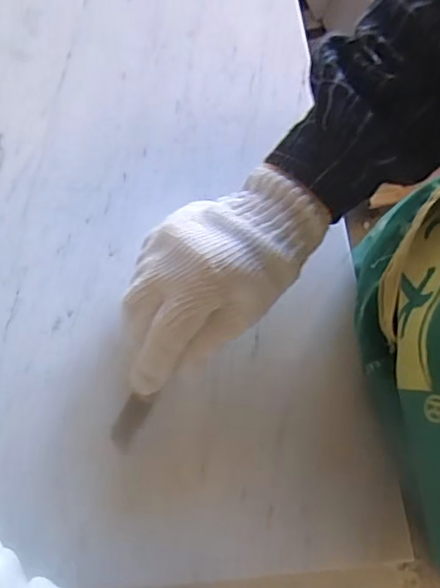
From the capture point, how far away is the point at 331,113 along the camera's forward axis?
1.089 ft

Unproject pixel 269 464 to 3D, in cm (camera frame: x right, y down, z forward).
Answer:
(3.1, 12.1, 36.5)

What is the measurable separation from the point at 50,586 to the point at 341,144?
0.298 metres

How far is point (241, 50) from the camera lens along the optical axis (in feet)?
1.587

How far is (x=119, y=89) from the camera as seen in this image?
44.9 centimetres

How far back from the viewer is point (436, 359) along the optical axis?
0.276 meters

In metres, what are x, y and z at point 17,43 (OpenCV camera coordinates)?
(-0.170, -0.201, 0.437)

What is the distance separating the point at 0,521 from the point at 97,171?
26.8 centimetres

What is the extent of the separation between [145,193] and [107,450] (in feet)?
0.647

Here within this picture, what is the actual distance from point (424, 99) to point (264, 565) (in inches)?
11.22

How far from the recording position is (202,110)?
0.459 meters

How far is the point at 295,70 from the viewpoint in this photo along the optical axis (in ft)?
1.593

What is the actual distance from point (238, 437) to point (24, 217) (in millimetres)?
226

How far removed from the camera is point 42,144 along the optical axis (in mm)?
412

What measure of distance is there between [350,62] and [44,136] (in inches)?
8.71

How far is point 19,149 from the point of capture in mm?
406

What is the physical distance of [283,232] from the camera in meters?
0.333

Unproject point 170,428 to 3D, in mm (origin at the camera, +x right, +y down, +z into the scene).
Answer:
(-37, 97, 364)
